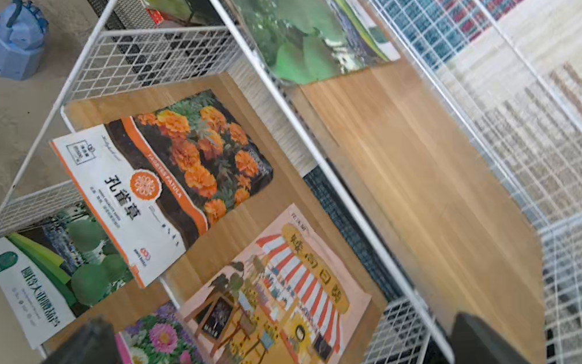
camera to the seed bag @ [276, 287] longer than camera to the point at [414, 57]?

nope

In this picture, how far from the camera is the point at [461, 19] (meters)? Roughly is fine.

0.44 m

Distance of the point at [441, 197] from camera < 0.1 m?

nope

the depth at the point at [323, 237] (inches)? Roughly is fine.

16 in

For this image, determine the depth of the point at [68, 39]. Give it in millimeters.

616 mm

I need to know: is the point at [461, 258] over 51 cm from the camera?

nope

